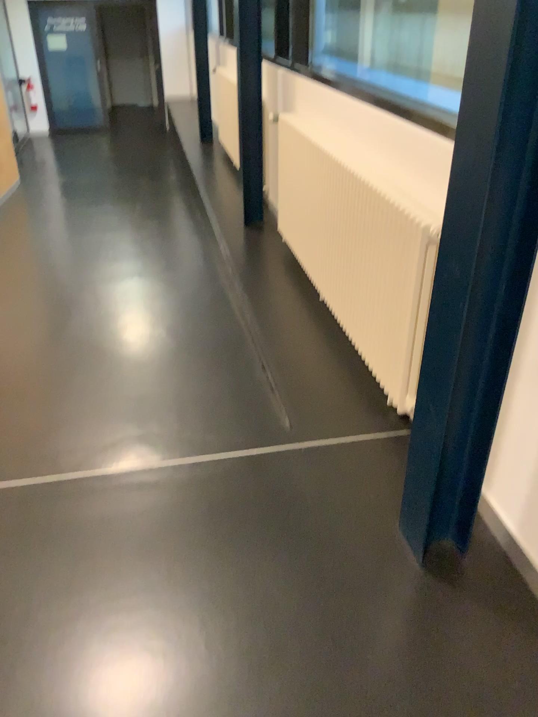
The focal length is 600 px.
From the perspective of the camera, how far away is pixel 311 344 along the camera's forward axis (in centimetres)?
301

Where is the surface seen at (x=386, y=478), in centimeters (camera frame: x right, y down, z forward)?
(43, 46, 216)

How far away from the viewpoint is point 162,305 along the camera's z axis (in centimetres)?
372

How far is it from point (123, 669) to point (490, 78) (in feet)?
5.33

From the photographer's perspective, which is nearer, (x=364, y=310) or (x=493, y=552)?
(x=493, y=552)

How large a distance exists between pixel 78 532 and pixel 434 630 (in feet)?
3.70

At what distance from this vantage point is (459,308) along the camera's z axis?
1.43m

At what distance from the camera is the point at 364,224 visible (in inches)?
94.6

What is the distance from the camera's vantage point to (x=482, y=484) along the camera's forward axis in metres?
1.89

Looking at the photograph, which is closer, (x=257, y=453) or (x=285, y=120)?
(x=257, y=453)

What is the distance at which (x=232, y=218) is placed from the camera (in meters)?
4.67

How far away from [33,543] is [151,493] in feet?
1.34

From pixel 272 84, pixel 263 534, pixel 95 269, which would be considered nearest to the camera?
pixel 263 534

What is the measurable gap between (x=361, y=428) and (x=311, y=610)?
88cm

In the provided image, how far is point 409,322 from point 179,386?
1.19 m

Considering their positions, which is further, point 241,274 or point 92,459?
point 241,274

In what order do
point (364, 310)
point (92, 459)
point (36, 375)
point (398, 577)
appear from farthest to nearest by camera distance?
point (36, 375) > point (364, 310) > point (92, 459) > point (398, 577)

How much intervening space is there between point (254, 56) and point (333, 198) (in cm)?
180

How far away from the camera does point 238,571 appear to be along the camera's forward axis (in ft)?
5.88

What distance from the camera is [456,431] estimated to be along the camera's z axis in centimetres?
162

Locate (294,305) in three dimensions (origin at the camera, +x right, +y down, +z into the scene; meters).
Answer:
(0.15, -0.26, 3.39)

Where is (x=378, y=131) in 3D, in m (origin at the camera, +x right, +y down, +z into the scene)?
(0.46, -0.91, 2.47)

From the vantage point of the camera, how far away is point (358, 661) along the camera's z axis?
1534 mm
